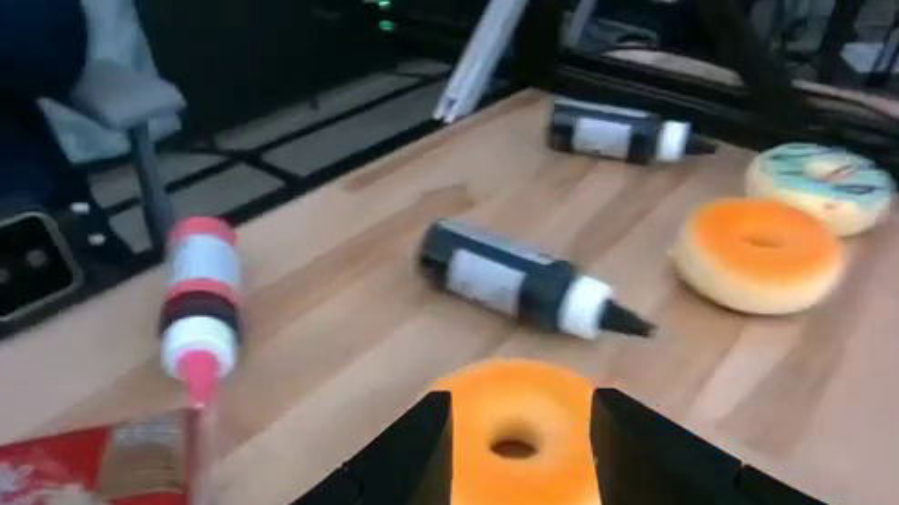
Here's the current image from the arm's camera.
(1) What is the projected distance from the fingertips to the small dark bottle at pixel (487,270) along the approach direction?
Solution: Roughly 6.9 in ahead of the tips.
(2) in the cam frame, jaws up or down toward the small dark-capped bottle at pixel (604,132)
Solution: Needs to go up.
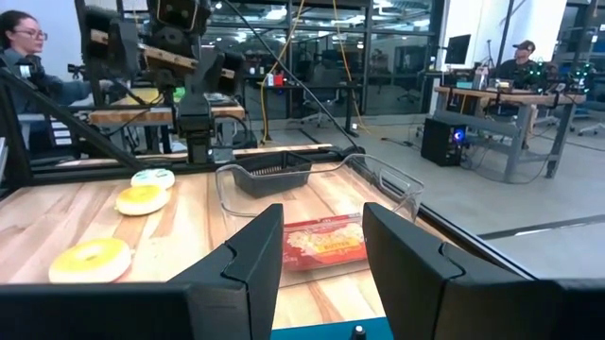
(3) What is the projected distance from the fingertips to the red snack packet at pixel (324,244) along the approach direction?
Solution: Roughly 9.9 in ahead of the tips.
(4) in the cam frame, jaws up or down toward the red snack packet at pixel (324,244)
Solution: Needs to go down.
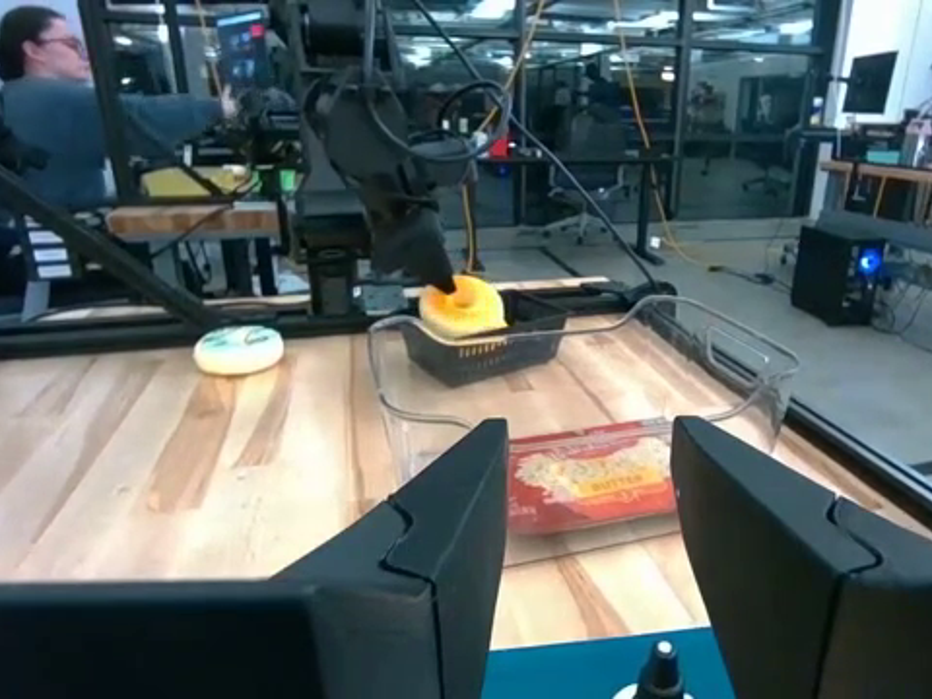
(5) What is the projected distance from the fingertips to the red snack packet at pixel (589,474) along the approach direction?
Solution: Roughly 10.2 in ahead of the tips.
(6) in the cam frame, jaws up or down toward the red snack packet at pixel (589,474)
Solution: Needs to go down.
